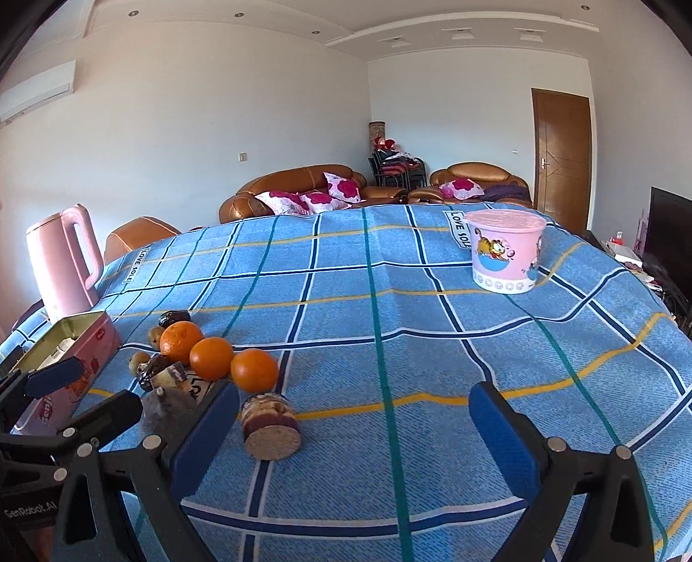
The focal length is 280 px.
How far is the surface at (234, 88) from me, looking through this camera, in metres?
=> 2.26 metres
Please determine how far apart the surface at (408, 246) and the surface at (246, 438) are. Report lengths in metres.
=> 0.34 metres
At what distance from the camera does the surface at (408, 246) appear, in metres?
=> 0.40 metres
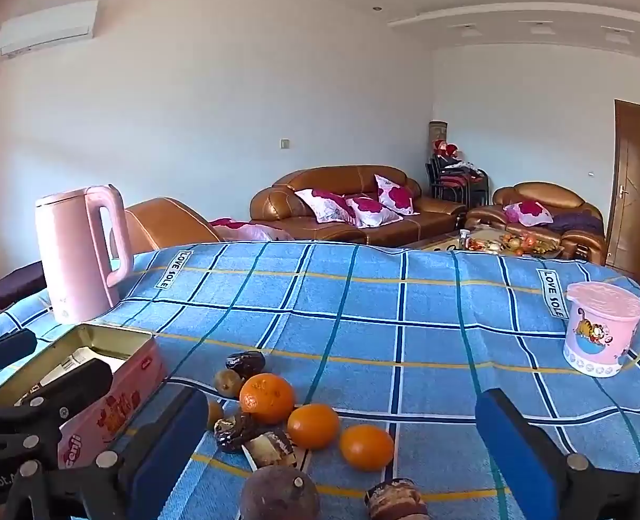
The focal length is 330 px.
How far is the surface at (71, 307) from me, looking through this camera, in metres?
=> 0.42 metres
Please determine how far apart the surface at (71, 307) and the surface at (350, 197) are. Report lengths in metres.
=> 2.70 metres
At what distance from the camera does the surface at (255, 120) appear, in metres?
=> 2.62 metres
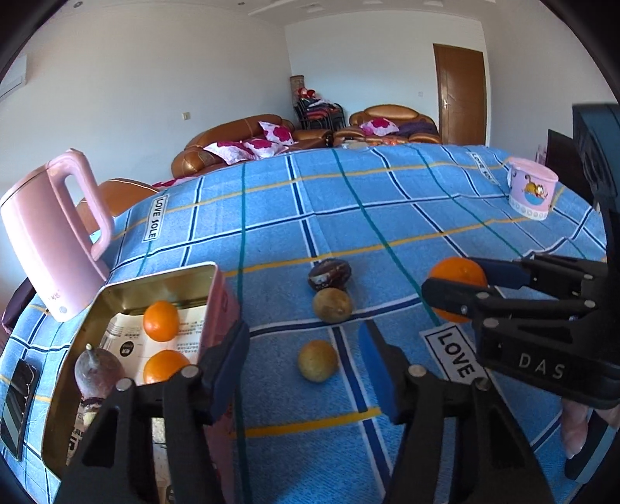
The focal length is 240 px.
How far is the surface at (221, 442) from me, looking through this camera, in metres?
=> 0.10 metres
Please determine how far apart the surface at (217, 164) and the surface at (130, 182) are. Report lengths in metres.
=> 1.26 metres
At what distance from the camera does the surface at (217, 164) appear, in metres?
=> 2.03 metres
